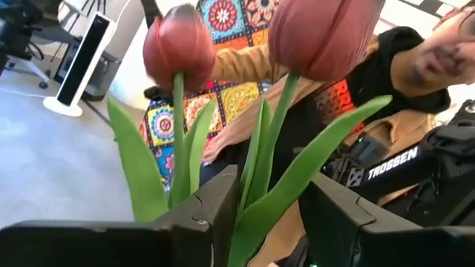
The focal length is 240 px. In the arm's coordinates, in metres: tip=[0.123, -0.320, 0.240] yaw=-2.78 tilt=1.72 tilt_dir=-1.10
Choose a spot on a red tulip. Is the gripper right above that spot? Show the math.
Red tulip: at (320, 30)
Going straight down, the gripper lands at: (261, 177)
Offset right in the picture ≈ -0.018 m (measured in the arm's xy plane; from this camera angle, the point appears right of the landing spot)
Offset up in the picture ≈ -0.009 m (measured in the arm's xy plane; from this camera angle, the point appears above the landing spot)
Picture right, in the arm's axes = (cos(yaw), sin(yaw)) = (cos(-2.78), sin(-2.78)) = (-0.935, -0.354)
Picture up, in the arm's axes = (-sin(yaw), cos(yaw)) = (0.354, -0.935)
Move = offset right × picture right + offset up × picture up = -0.018 × (-0.935, -0.354) + (-0.009) × (0.354, -0.935) = (0.014, 0.015) m
New position = tip + move = (0.123, -0.320) + (0.014, 0.015) = (0.137, -0.305) m
Length of the move = √(0.014² + 0.015²) = 0.021 m
Lined up (within 0.02 m)? 0.021 ≥ 0.02, so no
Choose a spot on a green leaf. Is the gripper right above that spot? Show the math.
Green leaf: at (137, 159)
Going straight down, the gripper lands at: (261, 177)
Offset right in the picture ≈ -0.054 m
Offset up in the picture ≈ 0.012 m
Picture right, in the arm's axes = (cos(yaw), sin(yaw)) = (cos(-2.78), sin(-2.78)) = (-0.935, -0.354)
Picture up, in the arm's axes = (-sin(yaw), cos(yaw)) = (0.354, -0.935)
Move = offset right × picture right + offset up × picture up = -0.054 × (-0.935, -0.354) + 0.012 × (0.354, -0.935) = (0.055, 0.008) m
New position = tip + move = (0.123, -0.320) + (0.055, 0.008) = (0.178, -0.312) m
Length of the move = √(0.055² + 0.008²) = 0.056 m
Lined up (within 0.02 m)? 0.056 ≥ 0.02, so no
